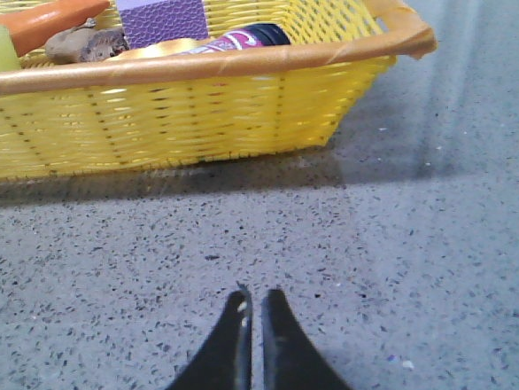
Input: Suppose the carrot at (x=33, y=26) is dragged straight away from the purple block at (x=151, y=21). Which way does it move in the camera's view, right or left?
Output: left
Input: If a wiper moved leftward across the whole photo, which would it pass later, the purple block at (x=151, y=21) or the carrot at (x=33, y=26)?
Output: the carrot
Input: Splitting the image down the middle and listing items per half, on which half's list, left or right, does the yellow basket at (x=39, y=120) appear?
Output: left
